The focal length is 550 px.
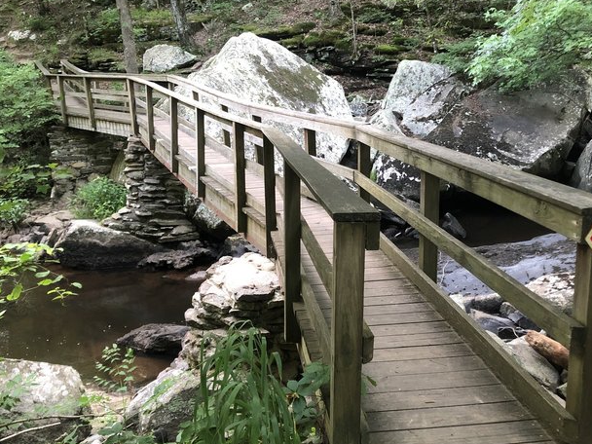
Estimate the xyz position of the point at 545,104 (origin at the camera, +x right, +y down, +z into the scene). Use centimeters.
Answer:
(510, -240, 1096)

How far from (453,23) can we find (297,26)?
4976mm

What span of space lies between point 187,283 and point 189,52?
10065 mm

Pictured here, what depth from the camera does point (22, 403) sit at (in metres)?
4.86

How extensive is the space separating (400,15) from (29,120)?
11781 millimetres

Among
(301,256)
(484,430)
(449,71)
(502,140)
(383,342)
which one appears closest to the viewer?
(484,430)

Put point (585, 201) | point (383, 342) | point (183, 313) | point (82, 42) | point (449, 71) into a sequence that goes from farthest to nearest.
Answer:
1. point (82, 42)
2. point (449, 71)
3. point (183, 313)
4. point (383, 342)
5. point (585, 201)

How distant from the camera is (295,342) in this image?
13.7 ft

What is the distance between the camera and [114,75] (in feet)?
39.0

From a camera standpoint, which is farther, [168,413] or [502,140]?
[502,140]

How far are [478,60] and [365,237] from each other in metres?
9.90

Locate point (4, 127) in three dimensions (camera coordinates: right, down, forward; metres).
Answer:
(-7.31, -2.38, 14.20)

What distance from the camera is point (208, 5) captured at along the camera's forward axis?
804 inches

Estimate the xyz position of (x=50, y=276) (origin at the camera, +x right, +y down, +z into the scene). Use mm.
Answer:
(-4585, 1016, 10442)

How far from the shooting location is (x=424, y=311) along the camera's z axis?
3.66 m

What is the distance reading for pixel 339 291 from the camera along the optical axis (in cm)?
205

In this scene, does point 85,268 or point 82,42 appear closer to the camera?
point 85,268

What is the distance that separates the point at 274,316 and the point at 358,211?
349 cm

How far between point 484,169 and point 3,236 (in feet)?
40.2

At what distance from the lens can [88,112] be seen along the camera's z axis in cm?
1359

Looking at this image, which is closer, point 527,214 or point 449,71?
point 527,214

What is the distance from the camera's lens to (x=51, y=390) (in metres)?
5.12

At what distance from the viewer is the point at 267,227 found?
4775 millimetres
